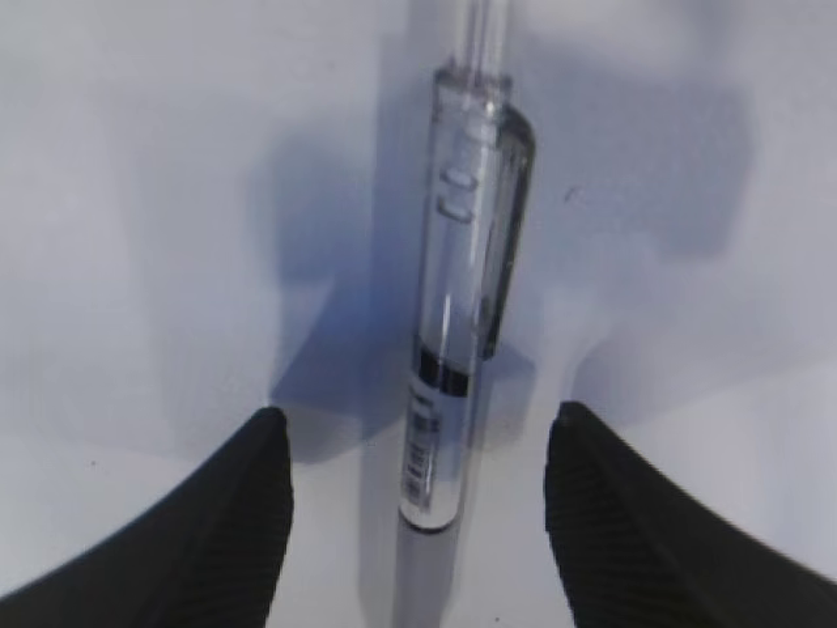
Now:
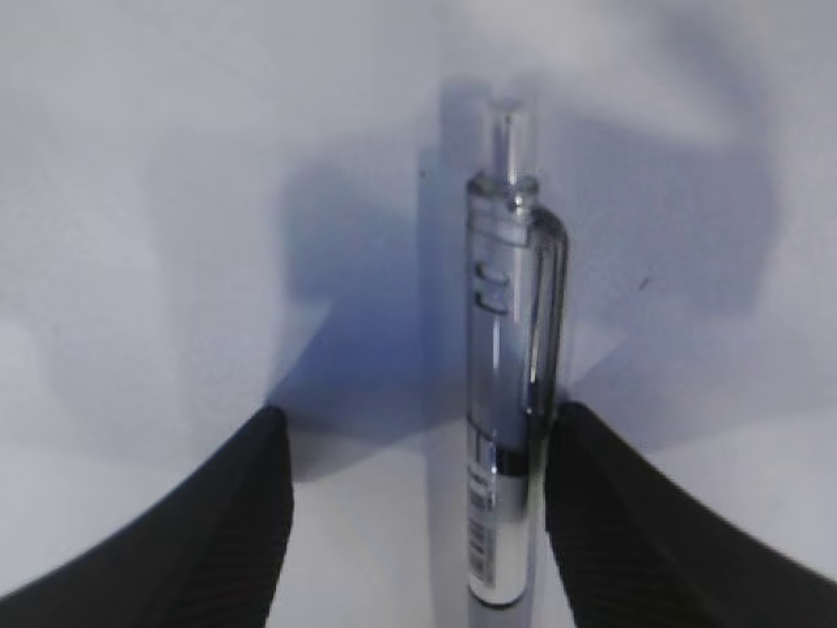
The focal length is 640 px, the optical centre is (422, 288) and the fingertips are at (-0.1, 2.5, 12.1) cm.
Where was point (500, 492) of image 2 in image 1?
[442, 413]
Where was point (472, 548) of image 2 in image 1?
[409, 473]
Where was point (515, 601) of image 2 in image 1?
[445, 527]
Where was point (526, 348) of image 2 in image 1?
[482, 261]
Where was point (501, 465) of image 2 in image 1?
[445, 384]
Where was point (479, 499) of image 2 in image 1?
[421, 421]
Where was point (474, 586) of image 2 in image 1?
[406, 511]
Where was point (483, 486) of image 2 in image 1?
[427, 407]
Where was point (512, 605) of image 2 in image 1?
[441, 530]
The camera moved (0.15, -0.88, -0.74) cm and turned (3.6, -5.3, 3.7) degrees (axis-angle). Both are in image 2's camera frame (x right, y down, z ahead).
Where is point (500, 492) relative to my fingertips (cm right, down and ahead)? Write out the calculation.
Same point in image 1: (442, 413)
Lens distortion: small
Corrected for the turn = (442, 413) rotated by (-3.6, 5.3, -3.7) degrees = (512, 453)
Parallax in y = 453 − 492 = -39 px
Pixels from centre = 453 − 288 = 165 px
Depth = (focal length × move down − pixels from centre × move ahead) ÷ parallax = (640 × (-0.88) − 165 × (-0.74)) ÷ (-39) = (-563.2 − (-122.1)) ÷ (-39) = -441.1 ÷ (-39) = 11.3 cm
Right of the camera = (x − centre x) × depth ÷ focal length = (500 − 422) × 11.3 ÷ 640 = 1.4 cm
Down from the camera = (y − centre y) × depth ÷ focal length = (492 − 288) × 11.3 ÷ 640 = 3.6 cm
Offset = (right, down, depth) − fingertips = (1.4, 3.6, 11.3) − (-0.1, 2.5, 12.1) = (1.5, 1.1, -0.8) cm
Would the fingertips close on that exact spot? yes
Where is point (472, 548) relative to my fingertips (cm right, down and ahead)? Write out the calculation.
Same point in image 1: (409, 473)
Lens distortion: small
Corrected for the turn = (409, 473) rotated by (-3.6, 5.3, -3.7) degrees = (482, 517)
Parallax in y = 517 − 548 = -31 px
Pixels from centre = 517 − 288 = 229 px
Depth = (focal length × move down − pixels from centre × move ahead) ÷ parallax = (640 × (-0.88) − 229 × (-0.74)) ÷ (-31) = (-563.2 − (-169.46)) ÷ (-31) = -393.74 ÷ (-31) = 12.7 cm
Right of the camera = (x − centre x) × depth ÷ focal length = (472 − 422) × 12.7 ÷ 640 = 1.0 cm
Down from the camera = (y − centre y) × depth ÷ focal length = (548 − 288) × 12.7 ÷ 640 = 5.2 cm
Offset = (right, down, depth) − fingertips = (1.0, 5.2, 12.7) − (-0.1, 2.5, 12.1) = (1.1, 2.7, 0.6) cm
Would the fingertips close on that exact spot? no
